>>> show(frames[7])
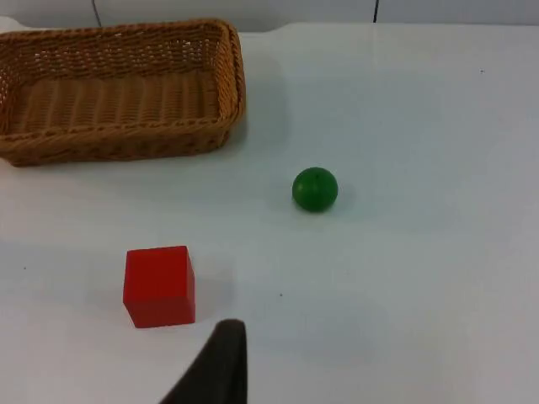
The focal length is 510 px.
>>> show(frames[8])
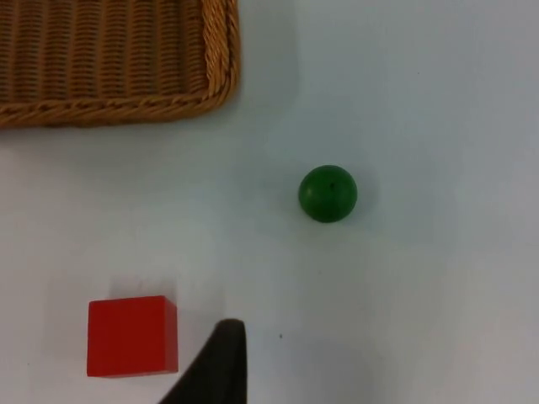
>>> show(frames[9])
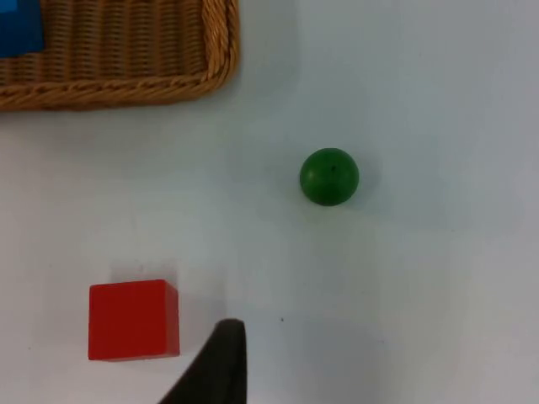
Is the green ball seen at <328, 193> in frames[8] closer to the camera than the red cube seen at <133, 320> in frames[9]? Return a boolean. false
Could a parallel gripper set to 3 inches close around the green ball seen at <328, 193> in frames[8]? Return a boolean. true
